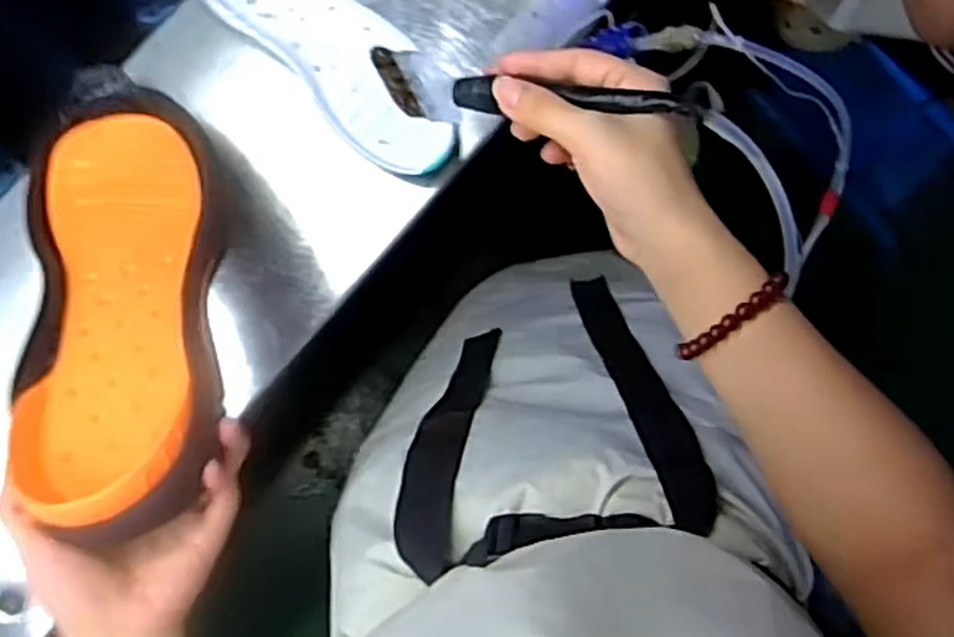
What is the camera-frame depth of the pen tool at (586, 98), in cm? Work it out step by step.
Edge pixels: (451, 95), (679, 97)
Actual size parallel to the image plane ~ 10.5 cm
Size in the image = sqrt((679 - 451)**2 + (97 - 95)**2) = 228 px
Focal length ~ 830 px
Distance = focal length * actual size / size in the image = 830 * 10.5 / 228 = 38.2 cm
